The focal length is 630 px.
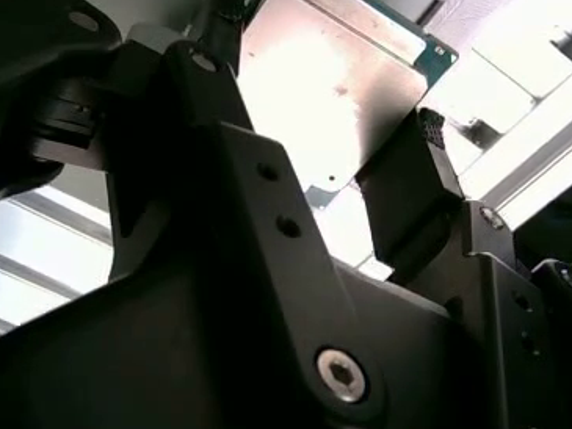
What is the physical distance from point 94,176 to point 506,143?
5.75 inches

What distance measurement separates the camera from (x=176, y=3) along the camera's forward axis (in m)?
0.180

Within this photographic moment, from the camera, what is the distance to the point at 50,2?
0.343 ft

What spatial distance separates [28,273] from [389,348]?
0.203 meters

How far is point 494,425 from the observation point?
0.259 feet

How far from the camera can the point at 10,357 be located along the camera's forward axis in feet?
0.198

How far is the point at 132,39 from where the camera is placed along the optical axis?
12.0 centimetres

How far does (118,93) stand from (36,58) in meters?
0.018

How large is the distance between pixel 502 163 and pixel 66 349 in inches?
7.55

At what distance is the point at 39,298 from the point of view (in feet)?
0.851

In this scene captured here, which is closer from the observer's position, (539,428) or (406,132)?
(539,428)

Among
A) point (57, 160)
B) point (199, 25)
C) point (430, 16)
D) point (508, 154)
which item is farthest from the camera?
point (508, 154)

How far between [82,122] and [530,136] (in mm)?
162

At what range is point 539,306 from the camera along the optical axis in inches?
4.19

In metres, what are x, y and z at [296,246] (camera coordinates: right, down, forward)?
(0.001, 0.004, 0.082)

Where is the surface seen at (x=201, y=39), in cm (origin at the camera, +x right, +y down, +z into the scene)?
(-1.7, -3.6, 12.8)

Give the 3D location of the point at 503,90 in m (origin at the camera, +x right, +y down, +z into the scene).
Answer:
(0.072, -0.041, 0.207)

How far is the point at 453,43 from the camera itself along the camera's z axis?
18.7 centimetres

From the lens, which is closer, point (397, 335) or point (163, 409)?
point (163, 409)

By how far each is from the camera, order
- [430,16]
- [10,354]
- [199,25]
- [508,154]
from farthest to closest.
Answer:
[508,154] → [430,16] → [199,25] → [10,354]

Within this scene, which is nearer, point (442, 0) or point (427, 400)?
point (427, 400)

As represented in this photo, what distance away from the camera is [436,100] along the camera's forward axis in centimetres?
20.9

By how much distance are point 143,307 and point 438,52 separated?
0.114 meters
